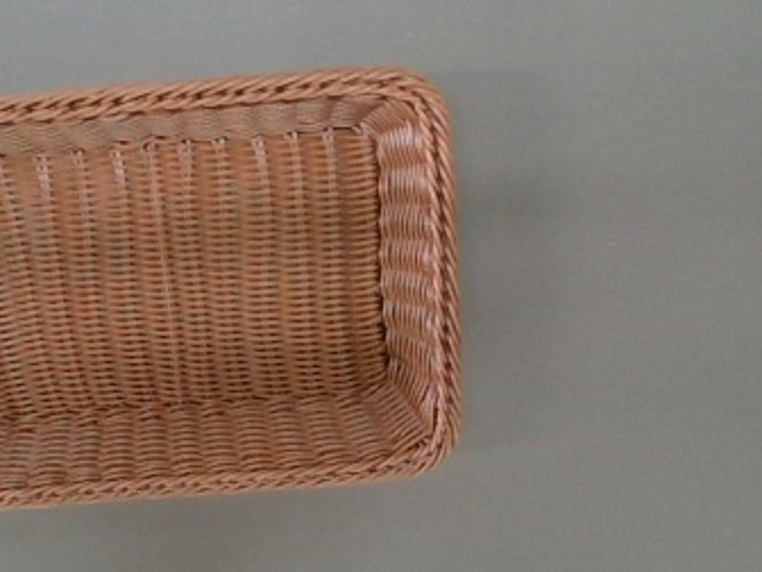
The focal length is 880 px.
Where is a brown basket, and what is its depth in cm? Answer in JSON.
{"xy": [166, 289], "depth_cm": 55.4}
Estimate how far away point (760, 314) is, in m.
0.56
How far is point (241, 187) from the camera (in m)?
0.54
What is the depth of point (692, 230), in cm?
54.9
